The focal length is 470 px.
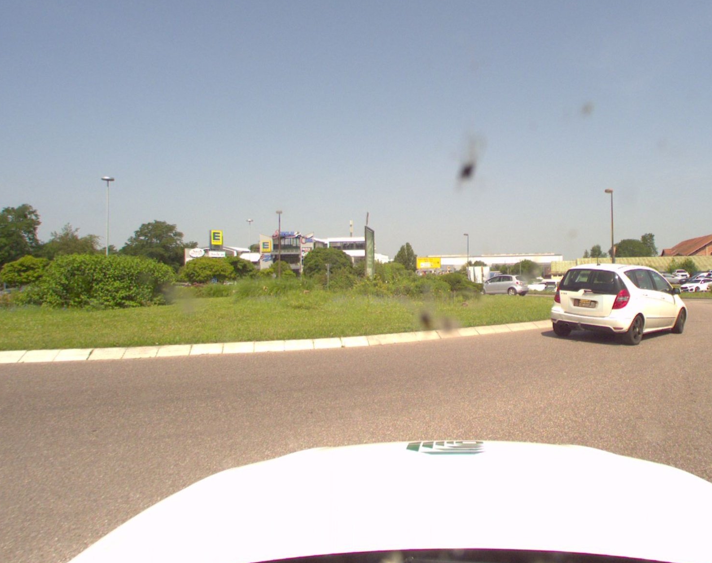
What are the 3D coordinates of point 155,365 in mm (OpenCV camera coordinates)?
(-2874, 1216, 7714)

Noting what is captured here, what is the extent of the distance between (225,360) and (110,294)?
10006mm

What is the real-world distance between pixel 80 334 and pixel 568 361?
9.22 m

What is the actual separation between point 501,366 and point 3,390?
6327 mm

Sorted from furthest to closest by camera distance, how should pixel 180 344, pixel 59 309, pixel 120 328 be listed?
pixel 59 309 → pixel 120 328 → pixel 180 344

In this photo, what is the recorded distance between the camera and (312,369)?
7008 millimetres

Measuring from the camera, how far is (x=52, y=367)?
26.1 ft

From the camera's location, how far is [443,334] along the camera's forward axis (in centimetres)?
974

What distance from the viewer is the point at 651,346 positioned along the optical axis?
8050 millimetres

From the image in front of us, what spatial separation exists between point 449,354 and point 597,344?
3.02 metres

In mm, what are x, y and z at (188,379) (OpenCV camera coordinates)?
(-2112, 1250, 6736)

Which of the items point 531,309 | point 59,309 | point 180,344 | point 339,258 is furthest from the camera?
point 339,258

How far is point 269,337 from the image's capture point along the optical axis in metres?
9.15

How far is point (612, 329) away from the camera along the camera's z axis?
8033mm

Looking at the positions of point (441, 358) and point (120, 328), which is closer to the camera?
point (441, 358)

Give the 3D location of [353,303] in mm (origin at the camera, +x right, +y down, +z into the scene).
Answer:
(58, 642, 14191)

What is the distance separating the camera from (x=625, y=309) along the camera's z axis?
26.5 ft

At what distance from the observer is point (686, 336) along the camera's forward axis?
9.28 m

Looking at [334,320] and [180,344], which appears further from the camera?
[334,320]

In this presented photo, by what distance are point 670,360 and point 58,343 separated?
33.6 feet

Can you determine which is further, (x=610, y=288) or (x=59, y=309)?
(x=59, y=309)

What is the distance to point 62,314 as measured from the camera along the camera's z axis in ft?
49.8

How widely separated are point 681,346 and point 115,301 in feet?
52.1
